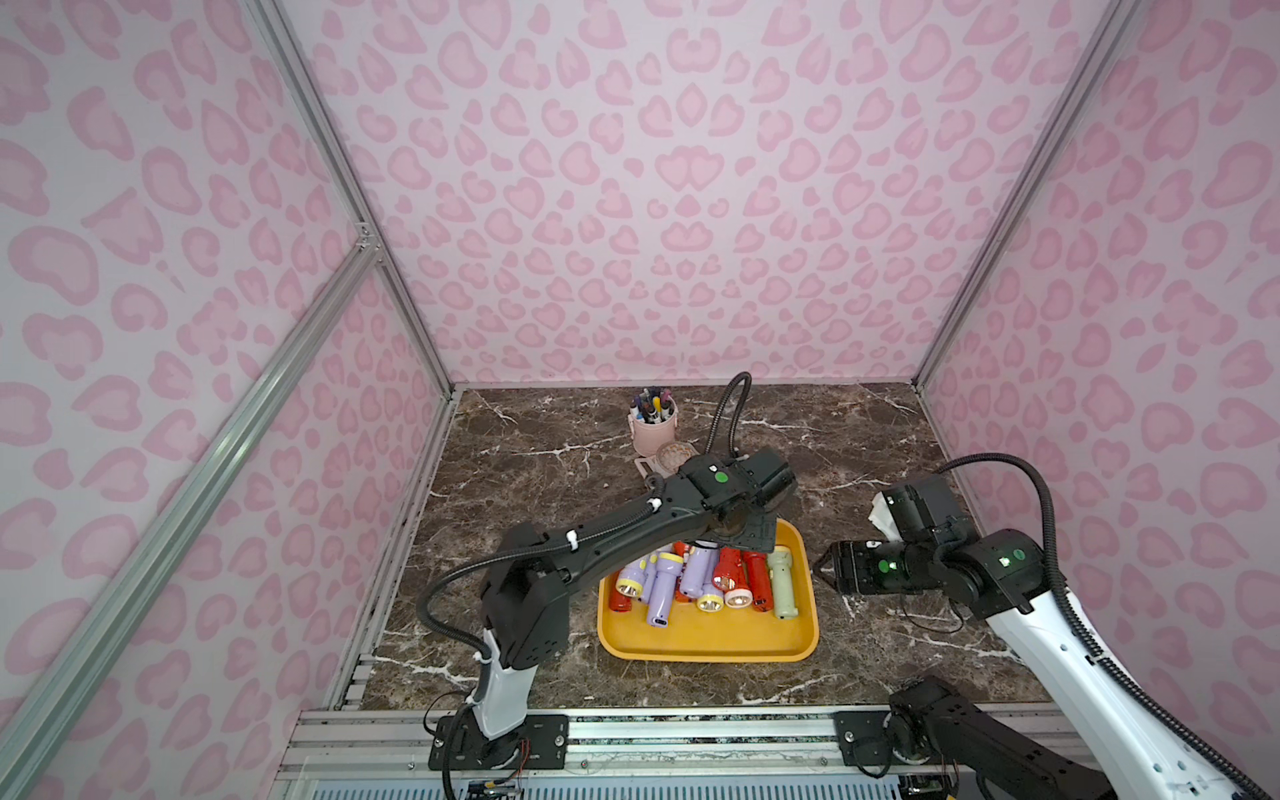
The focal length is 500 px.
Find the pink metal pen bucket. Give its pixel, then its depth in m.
(651, 441), 1.037 m
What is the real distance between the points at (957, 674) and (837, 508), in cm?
33.2
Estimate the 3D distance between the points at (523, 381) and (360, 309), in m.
0.407
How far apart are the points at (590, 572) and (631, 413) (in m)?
0.560
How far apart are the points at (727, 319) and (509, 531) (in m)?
0.783
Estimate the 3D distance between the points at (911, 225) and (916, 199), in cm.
4.9
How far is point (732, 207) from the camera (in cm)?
94.5
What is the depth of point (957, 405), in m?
1.150
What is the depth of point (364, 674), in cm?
83.0
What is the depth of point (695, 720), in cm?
78.1
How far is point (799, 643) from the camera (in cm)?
83.6
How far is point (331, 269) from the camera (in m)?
0.857
